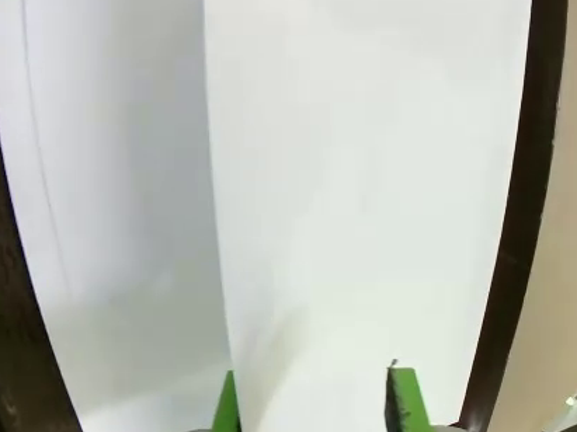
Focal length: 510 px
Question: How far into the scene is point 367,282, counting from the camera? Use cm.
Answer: The distance from the camera to point 367,282 is 21 cm.

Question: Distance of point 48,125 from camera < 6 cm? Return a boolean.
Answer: false

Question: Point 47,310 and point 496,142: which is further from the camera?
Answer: Ranking point 47,310 and point 496,142 by depth, the farther comes out as point 496,142.

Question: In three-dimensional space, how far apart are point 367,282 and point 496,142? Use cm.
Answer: A straight line from point 367,282 to point 496,142 would be 10 cm long.

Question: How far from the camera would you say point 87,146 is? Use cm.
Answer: In this image, the depth of point 87,146 is roughly 13 cm.

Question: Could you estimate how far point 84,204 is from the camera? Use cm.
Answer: As far as I can tell, point 84,204 is 14 cm from the camera.

